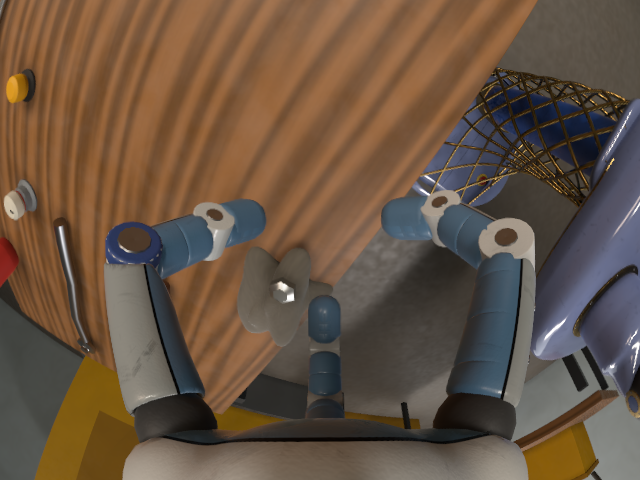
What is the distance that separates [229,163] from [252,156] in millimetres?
30

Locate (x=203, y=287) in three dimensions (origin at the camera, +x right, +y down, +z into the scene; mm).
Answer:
(-193, 79, 423)

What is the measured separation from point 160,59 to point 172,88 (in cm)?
4.1

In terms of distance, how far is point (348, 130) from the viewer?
0.28m

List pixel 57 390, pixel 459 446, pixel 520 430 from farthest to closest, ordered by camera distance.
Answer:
1. pixel 520 430
2. pixel 57 390
3. pixel 459 446

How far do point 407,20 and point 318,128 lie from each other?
0.517 feet

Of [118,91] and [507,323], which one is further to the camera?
[118,91]

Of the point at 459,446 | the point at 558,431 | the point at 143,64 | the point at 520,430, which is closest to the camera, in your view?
the point at 459,446

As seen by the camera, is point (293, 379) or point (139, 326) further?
point (293, 379)

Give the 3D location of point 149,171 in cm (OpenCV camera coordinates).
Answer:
(-22.5, -9.1, 30.7)

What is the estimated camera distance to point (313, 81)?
0.25 metres

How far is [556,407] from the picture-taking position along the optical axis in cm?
199.5

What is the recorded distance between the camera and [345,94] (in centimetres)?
26.1

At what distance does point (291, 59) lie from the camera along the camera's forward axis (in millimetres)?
239

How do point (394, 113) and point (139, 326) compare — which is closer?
point (139, 326)

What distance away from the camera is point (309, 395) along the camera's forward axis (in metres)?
0.12

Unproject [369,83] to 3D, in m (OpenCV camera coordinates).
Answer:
(0.052, -0.164, 0.253)

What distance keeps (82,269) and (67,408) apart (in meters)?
1.72

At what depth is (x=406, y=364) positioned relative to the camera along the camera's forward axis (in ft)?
6.57

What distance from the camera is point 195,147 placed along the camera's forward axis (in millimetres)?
292

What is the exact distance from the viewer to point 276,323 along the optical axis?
17.03 inches

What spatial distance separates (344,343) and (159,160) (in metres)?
1.75

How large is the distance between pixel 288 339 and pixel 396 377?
6.881 ft
